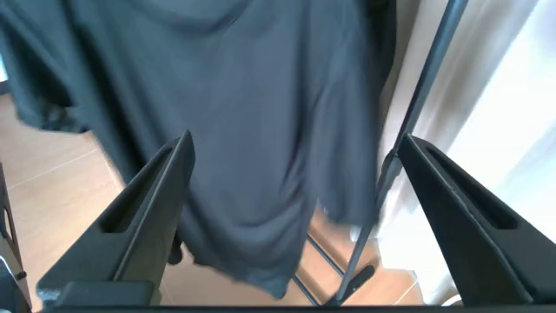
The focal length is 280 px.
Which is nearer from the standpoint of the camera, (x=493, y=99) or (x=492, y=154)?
(x=493, y=99)

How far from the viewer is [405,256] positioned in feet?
3.51

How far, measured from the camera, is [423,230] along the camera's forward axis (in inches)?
35.99

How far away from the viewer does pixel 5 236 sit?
0.42m

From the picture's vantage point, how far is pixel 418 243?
986mm

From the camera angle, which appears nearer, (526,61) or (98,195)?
(526,61)

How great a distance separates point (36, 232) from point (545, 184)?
5.955ft

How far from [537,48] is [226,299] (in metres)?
1.15

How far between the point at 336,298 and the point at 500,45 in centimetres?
94.7

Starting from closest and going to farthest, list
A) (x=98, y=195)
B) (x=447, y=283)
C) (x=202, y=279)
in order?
1. (x=447, y=283)
2. (x=202, y=279)
3. (x=98, y=195)

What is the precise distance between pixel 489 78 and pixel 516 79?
4.3cm

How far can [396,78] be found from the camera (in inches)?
26.92

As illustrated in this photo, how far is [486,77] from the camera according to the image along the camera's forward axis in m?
0.52

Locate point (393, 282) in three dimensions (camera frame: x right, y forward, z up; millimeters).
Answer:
(472, 1124, -507)

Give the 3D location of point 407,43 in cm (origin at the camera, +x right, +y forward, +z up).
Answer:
(28.8, 61.3, 25.2)

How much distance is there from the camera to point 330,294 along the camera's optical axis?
3.613ft

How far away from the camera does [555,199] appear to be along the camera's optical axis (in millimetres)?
537

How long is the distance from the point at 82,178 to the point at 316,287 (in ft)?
4.33

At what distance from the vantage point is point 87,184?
4.733 ft

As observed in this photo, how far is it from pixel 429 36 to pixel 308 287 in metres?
0.97

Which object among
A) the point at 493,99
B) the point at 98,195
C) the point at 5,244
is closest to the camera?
the point at 5,244

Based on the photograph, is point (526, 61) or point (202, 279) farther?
point (202, 279)

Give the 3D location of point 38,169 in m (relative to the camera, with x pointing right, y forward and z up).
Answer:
(-1.337, 1.522, -0.064)
